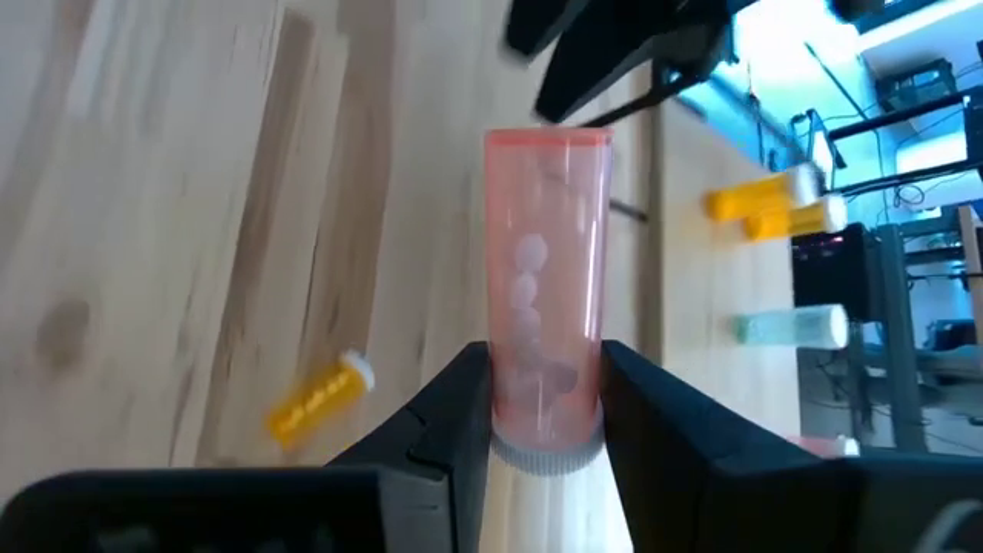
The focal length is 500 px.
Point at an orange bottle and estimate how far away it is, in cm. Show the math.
Location: (320, 395)
Edges: (272, 436), (367, 361)
Size in the image = √((367 - 272)² + (436 - 361)²) = 121 px
Actual size ≈ 6.8 cm
Depth = focal length · actual size / size in the image = 500 · 6.8 / 121 = 28.1 cm
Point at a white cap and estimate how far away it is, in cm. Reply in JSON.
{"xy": [547, 456], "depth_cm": 9.6}
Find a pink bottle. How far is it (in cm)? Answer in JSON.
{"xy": [547, 231], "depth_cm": 9.3}
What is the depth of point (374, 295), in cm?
33.7
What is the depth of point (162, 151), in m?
0.268
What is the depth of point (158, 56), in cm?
27.3
